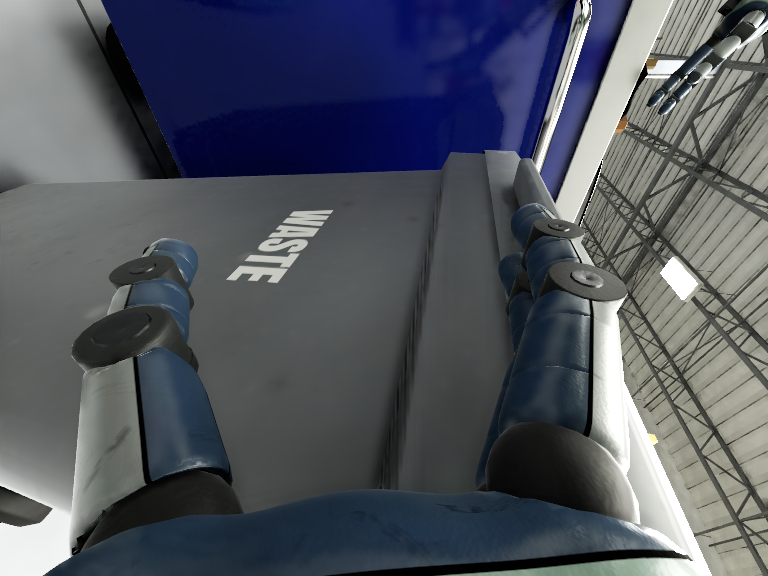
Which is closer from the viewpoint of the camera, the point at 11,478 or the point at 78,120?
the point at 11,478

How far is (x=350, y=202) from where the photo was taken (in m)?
0.335

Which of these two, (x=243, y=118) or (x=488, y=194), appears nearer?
(x=488, y=194)

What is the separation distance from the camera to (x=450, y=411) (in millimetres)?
120

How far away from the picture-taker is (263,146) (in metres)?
0.600

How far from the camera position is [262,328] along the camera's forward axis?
191 millimetres

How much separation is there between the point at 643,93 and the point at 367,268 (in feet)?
59.815

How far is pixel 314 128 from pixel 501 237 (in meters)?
0.486

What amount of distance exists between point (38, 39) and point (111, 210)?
0.485 metres

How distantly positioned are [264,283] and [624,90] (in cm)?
55.7

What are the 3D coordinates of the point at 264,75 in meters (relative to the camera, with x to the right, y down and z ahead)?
(-0.211, -0.375, 0.516)

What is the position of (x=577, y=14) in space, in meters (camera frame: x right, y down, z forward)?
(0.234, -0.330, 0.353)

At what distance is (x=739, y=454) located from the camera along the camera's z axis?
22.681ft

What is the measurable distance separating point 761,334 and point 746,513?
404.1 centimetres

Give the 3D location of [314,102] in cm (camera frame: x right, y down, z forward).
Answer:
(-12.5, -33.4, 52.7)

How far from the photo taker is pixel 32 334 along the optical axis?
8.12 inches

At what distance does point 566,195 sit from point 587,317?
1.890 ft

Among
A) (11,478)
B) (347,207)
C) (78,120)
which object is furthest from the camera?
(78,120)

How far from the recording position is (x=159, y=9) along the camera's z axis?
0.487m

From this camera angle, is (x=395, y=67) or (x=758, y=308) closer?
(x=395, y=67)

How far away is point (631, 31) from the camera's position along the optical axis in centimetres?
38.4

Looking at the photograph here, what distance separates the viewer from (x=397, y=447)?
11.6 centimetres

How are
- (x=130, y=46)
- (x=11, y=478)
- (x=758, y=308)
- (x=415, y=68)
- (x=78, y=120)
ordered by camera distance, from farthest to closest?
(x=758, y=308) → (x=78, y=120) → (x=130, y=46) → (x=415, y=68) → (x=11, y=478)
